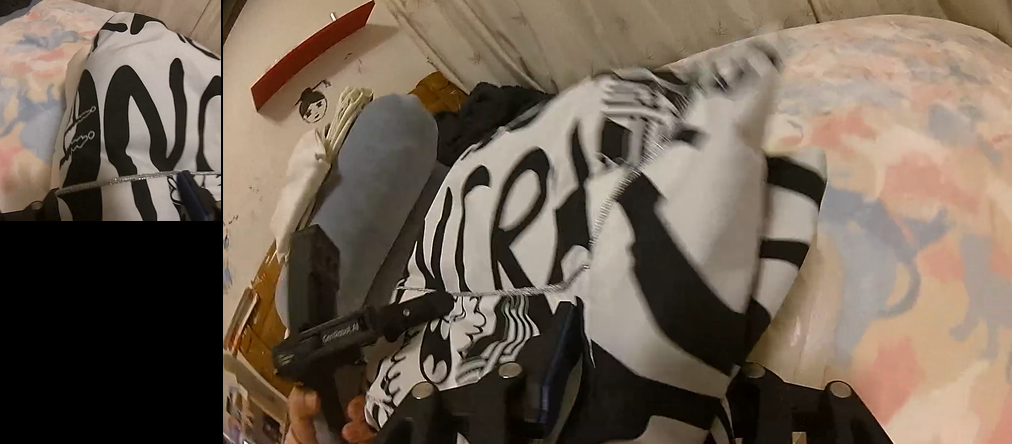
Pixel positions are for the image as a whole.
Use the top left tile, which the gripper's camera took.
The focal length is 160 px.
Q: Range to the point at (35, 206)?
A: 6.6 centimeters
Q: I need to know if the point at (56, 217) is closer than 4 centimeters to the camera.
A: no
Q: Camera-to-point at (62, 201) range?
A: 7.0 centimeters
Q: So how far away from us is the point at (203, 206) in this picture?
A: 5.9 centimeters
